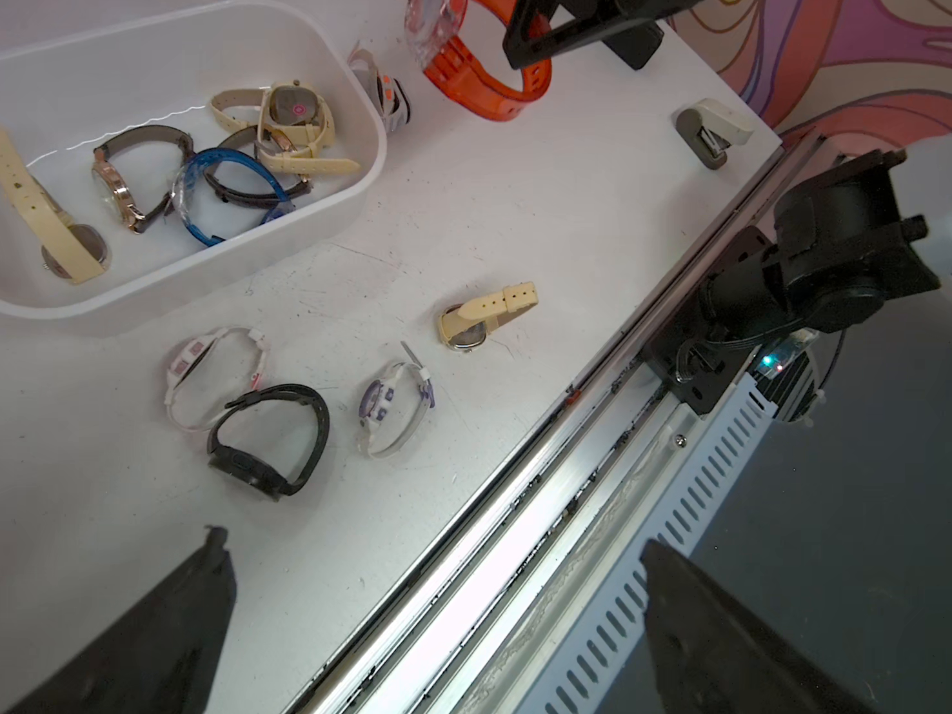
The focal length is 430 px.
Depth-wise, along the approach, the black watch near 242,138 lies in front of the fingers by 10.8 inches.
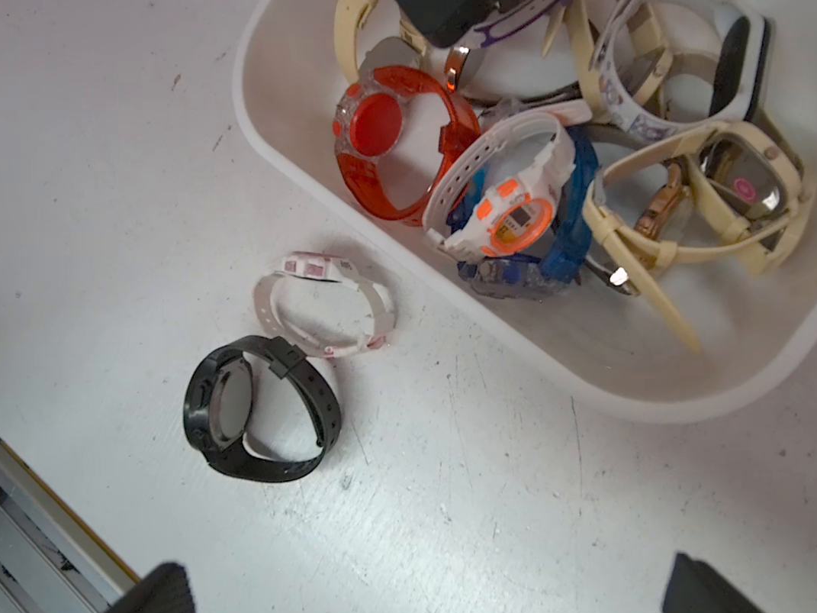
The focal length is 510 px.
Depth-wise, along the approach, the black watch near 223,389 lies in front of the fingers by 5.2 inches.
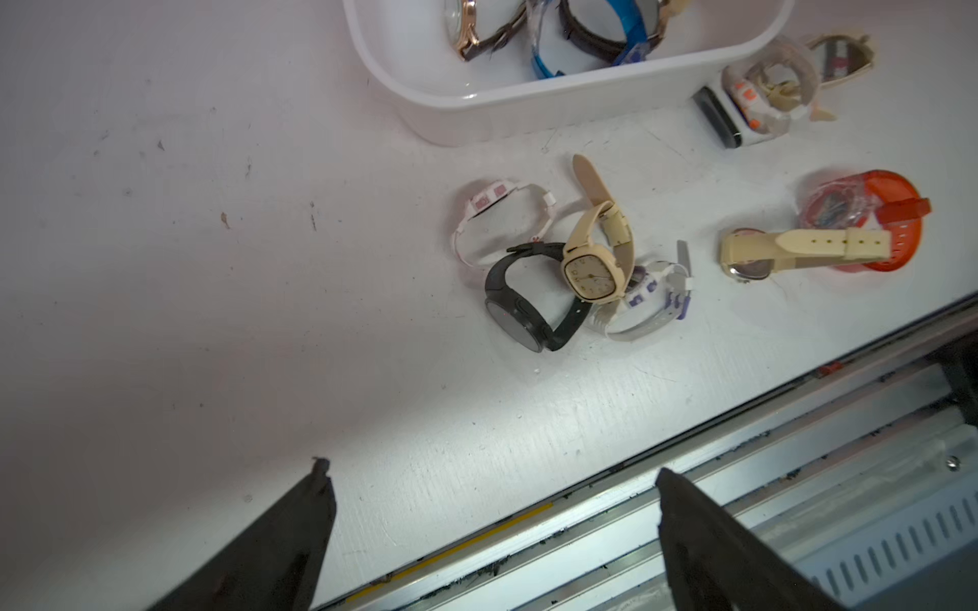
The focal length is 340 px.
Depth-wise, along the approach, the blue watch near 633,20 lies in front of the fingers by 8.3 inches.
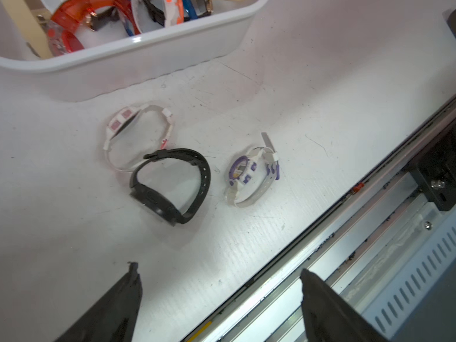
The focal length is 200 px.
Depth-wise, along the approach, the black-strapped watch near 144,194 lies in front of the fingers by 2.4 inches.
